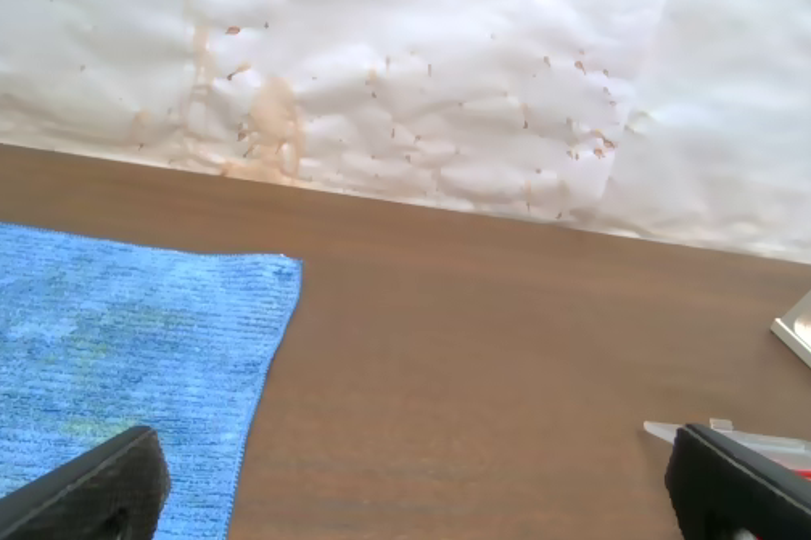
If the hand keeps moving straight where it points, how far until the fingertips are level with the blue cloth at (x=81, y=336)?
~198 millimetres
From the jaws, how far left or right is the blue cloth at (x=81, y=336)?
Left: 225 millimetres
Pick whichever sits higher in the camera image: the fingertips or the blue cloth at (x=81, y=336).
The blue cloth at (x=81, y=336)
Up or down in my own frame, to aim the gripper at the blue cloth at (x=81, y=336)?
Down
